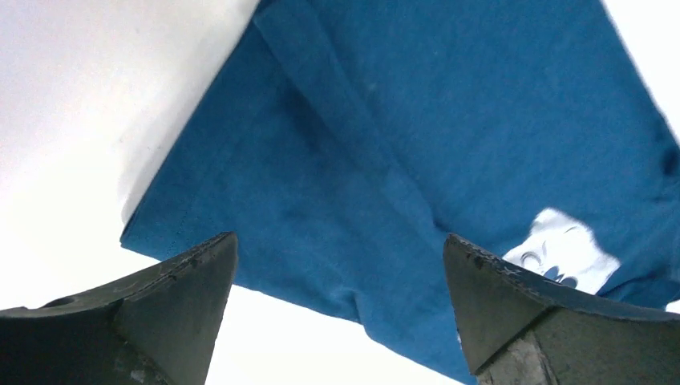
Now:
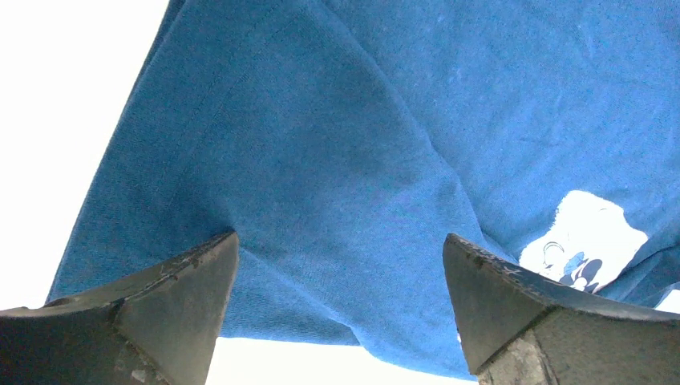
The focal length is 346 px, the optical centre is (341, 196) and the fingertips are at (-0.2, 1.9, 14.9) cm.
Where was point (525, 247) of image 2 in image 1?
[504, 254]
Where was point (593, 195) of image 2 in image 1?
[566, 213]
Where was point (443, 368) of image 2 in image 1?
[424, 356]
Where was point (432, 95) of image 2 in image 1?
[428, 109]
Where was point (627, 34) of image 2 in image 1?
[588, 78]
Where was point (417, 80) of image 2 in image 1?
[415, 98]
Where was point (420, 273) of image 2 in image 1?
[409, 260]
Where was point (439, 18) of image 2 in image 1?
[435, 52]
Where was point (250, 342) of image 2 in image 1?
[265, 297]
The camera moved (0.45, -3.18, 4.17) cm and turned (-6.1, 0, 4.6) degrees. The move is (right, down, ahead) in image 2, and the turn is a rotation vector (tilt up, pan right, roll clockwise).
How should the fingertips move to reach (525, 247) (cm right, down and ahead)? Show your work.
Match in image 1: (504, 254)
Lens distortion: small
With the camera's turn undone = (504, 254) rotated by (6.1, 0, -4.6) degrees = (505, 204)
Disparity in y = 204 - 247 = -43 px
Pixels from centre = 204 - 196 = 8 px
Depth = (focal length · move down - pixels from centre · move ahead) / disparity = (346 · (-3.18) - 8 · 4.17) / (-43) = (-1100.28 - 33.36) / (-43) = -1133.64 / (-43) = 26.4 cm
Right of the camera = (x - centre x) · depth / focal length = (525 - 341) · 26.4 / 346 = 14.0 cm
Down from the camera = (y - centre y) · depth / focal length = (247 - 196) · 26.4 / 346 = 3.9 cm
From the fingertips = (right, down, depth) - fingertips = (14.0, 3.9, 26.4) - (-0.2, 1.9, 14.9) = (14.2, 2.0, 11.5) cm
Is that point where the fingertips would close? no
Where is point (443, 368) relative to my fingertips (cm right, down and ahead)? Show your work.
Match in image 1: (424, 356)
Lens distortion: small
With the camera's turn undone = (424, 356) rotated by (6.1, 0, -4.6) degrees = (431, 307)
Disparity in y = 307 - 368 = -61 px
Pixels from centre = 307 - 196 = 111 px
Depth = (focal length · move down - pixels from centre · move ahead) / disparity = (346 · (-3.18) - 111 · 4.17) / (-61) = (-1100.28 - 462.87) / (-61) = -1563.15 / (-61) = 25.6 cm
Right of the camera ≈ 7.6 cm
Down from the camera ≈ 12.9 cm
From the fingertips = (right, down, depth) - fingertips = (7.6, 12.9, 25.6) - (-0.2, 1.9, 14.9) = (7.8, 11.0, 10.7) cm
Is that point where the fingertips would close? no
